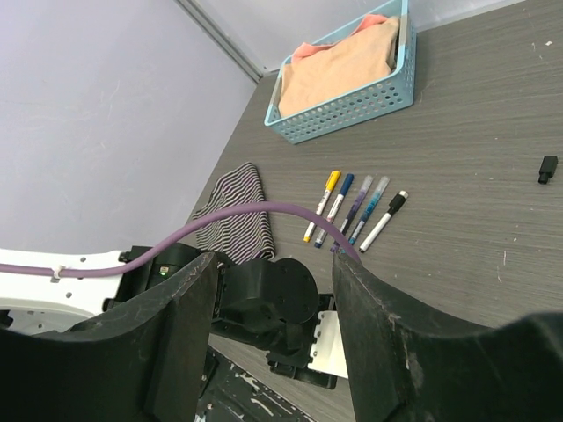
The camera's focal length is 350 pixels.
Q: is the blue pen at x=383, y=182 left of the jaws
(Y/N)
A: N
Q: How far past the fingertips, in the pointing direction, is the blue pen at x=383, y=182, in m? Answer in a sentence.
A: Along the gripper's pointing direction, the blue pen at x=383, y=182 lies ahead of the fingertips by 0.308 metres.
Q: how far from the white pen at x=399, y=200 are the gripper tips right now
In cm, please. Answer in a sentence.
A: Right now, the white pen at x=399, y=200 is 40.1 centimetres from the gripper tips.
